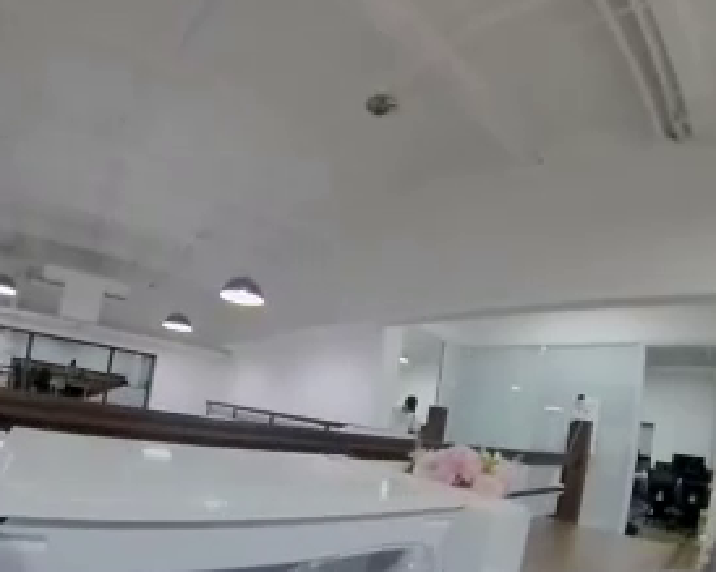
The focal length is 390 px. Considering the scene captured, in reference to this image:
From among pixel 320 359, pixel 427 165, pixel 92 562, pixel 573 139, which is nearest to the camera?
pixel 92 562

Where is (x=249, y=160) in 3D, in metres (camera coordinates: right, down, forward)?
(-1.105, -1.338, 4.146)

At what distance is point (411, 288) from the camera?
400.3 centimetres

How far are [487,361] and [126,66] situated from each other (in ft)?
16.799

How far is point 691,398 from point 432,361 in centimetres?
508.2

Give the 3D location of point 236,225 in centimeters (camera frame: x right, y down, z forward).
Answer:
(-159.9, -84.0, 527.4)

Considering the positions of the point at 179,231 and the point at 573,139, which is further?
the point at 179,231

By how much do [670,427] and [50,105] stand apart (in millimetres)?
9854

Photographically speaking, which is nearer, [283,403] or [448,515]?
[448,515]

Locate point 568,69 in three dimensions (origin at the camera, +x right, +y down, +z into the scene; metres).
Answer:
(1.452, -1.604, 2.622)

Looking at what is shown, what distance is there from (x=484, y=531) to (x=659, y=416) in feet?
26.703

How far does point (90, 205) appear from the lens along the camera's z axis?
479.4 centimetres

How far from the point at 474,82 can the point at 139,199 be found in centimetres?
404.4

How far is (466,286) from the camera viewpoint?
3.550m

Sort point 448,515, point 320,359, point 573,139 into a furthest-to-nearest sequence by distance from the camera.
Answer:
1. point 320,359
2. point 573,139
3. point 448,515

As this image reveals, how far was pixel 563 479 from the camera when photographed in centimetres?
231.8

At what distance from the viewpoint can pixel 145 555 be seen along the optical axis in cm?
14.1

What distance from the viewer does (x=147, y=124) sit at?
3654 millimetres

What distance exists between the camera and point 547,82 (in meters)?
2.780

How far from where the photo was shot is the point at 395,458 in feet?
3.898

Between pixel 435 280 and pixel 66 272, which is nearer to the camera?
pixel 435 280

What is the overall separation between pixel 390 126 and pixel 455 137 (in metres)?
0.574

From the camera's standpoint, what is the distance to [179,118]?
3624mm
